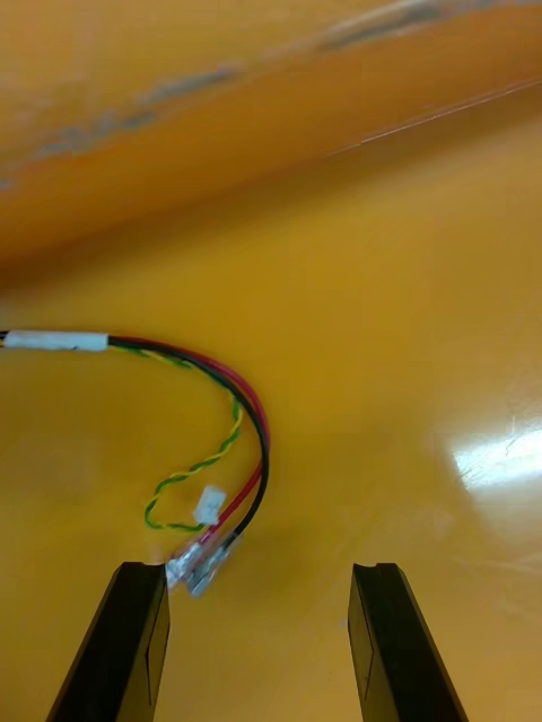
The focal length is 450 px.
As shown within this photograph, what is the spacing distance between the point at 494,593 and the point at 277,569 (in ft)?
0.246

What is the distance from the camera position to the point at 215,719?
0.154m

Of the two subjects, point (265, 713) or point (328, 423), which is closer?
point (328, 423)

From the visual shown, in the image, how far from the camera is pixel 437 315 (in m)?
0.117

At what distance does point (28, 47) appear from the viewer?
92mm

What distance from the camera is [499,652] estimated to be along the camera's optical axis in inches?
6.15

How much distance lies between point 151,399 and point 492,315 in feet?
0.305

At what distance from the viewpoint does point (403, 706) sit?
0.068 m

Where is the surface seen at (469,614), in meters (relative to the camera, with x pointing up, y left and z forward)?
(-0.086, -0.070, 0.149)

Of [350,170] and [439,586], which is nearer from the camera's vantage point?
[350,170]

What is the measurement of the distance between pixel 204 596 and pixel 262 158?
0.126m

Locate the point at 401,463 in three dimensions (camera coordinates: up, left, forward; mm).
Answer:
(-30, -41, 129)

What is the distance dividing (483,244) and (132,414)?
3.95 inches

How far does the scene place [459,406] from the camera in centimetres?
12.5

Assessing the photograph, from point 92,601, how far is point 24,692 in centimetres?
4.4

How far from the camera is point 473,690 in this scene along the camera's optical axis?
161 millimetres

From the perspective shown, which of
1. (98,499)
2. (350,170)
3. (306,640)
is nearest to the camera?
(350,170)

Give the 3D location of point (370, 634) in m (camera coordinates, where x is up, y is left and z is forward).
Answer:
(-0.052, -0.021, 0.084)

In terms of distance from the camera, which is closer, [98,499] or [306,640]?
[98,499]

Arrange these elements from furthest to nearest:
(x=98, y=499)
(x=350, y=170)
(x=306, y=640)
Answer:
1. (x=306, y=640)
2. (x=98, y=499)
3. (x=350, y=170)

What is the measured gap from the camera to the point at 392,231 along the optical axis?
109 millimetres

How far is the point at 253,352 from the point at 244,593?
3.09 inches

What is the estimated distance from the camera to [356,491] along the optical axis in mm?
130
